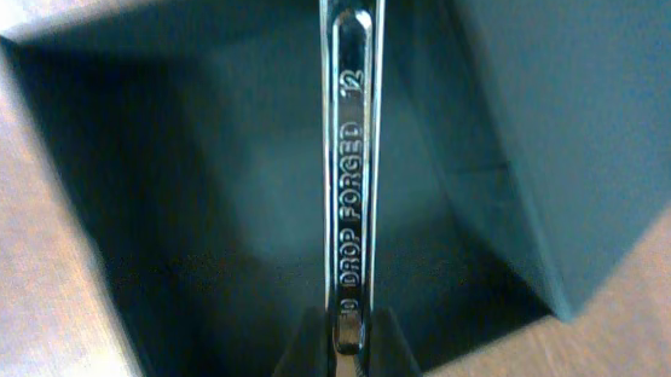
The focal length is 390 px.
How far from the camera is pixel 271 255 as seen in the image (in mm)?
233

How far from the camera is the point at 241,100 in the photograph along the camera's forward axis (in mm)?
228

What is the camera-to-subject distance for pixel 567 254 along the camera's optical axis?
6.88 inches

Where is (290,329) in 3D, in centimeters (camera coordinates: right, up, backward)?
(-2.6, -8.4, -23.6)

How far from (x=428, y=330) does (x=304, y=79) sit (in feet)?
0.559

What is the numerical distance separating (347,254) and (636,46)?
0.289 meters

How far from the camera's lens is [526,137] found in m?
0.168

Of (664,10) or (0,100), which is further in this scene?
(664,10)

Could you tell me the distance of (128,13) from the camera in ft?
0.515

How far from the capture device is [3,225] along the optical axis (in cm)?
21.8

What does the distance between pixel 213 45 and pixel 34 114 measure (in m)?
0.096

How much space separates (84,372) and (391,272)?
18.4cm

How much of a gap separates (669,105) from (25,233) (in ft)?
1.358

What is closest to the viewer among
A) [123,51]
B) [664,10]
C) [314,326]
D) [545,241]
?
[314,326]

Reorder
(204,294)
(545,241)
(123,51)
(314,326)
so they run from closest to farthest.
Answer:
(314,326), (545,241), (123,51), (204,294)

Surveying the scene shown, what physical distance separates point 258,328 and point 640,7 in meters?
0.330

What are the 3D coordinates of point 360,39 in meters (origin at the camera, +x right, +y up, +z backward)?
(0.004, 0.025, -0.065)

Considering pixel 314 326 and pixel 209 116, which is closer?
pixel 314 326

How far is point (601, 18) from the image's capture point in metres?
0.225

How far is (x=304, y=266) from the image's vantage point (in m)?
0.236

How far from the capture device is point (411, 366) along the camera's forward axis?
6.5 centimetres

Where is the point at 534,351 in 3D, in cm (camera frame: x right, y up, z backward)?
(13.3, -10.8, -25.6)
